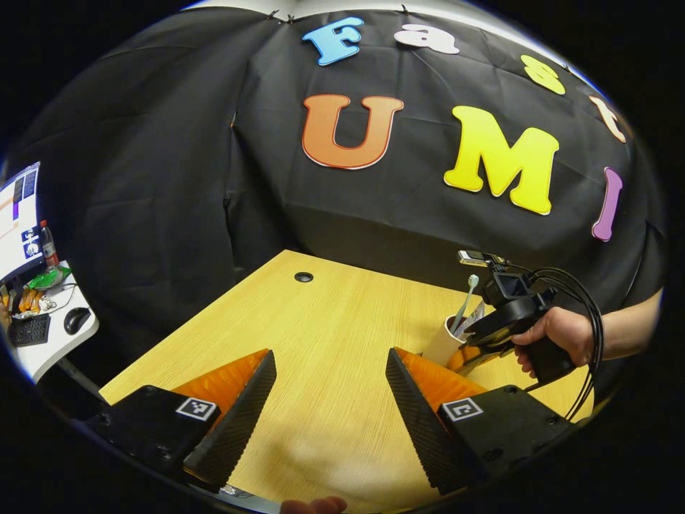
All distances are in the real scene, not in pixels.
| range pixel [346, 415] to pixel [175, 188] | 0.747m. |
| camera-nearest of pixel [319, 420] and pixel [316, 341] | Pixel [319, 420]. |
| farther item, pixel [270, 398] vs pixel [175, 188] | Pixel [175, 188]. |
